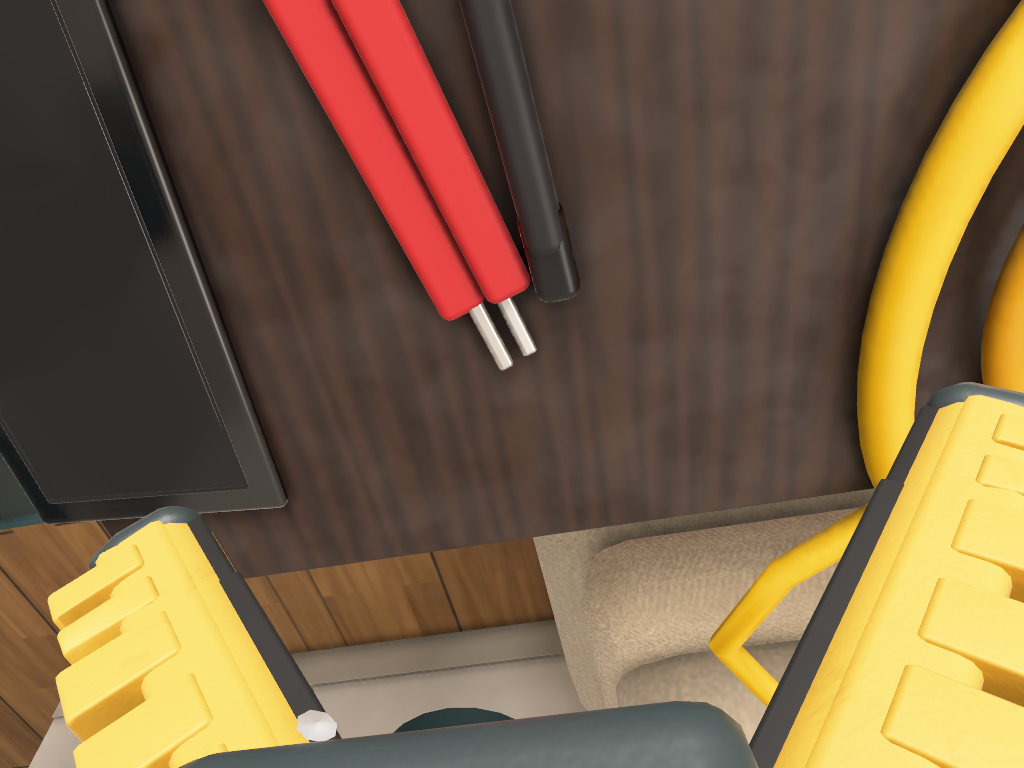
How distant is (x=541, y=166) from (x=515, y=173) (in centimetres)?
1.1

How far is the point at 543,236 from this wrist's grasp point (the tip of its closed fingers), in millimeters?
204

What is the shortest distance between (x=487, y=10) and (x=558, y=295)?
0.383 feet

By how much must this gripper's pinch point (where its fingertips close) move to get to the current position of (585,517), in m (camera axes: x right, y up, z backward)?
(0.034, -0.054, -0.303)

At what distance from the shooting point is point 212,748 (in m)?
0.085

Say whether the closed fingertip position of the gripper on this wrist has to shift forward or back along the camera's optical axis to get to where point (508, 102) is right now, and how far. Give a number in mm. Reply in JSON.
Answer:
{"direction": "forward", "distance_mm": 157}

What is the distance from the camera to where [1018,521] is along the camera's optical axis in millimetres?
87

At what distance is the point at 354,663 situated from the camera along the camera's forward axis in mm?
1705

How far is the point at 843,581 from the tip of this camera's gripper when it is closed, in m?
0.050

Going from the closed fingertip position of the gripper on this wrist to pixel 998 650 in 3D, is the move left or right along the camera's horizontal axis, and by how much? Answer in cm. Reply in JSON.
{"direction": "right", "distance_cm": 4.1}

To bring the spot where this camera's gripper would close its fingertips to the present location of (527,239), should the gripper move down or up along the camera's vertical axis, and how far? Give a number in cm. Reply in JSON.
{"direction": "up", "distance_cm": 8.3}

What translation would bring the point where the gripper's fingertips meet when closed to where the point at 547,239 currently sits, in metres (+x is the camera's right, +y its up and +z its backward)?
(0.007, 0.082, -0.187)

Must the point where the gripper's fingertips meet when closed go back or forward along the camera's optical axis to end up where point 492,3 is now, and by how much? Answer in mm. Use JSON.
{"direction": "forward", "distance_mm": 138}

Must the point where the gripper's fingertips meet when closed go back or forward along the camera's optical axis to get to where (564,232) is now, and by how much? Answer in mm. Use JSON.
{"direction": "forward", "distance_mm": 189}

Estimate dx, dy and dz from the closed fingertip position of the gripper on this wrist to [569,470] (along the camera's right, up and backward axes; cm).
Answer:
(2.4, -2.5, -28.3)

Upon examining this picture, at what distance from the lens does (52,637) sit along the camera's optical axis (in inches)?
68.20

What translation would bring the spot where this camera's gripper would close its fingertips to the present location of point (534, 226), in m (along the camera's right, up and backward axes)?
(0.002, 0.087, -0.184)

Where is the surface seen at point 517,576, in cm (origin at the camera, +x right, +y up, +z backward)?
(1.2, -40.9, -161.3)

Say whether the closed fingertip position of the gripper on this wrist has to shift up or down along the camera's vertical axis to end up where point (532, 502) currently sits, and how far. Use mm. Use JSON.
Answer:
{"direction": "down", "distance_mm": 44}
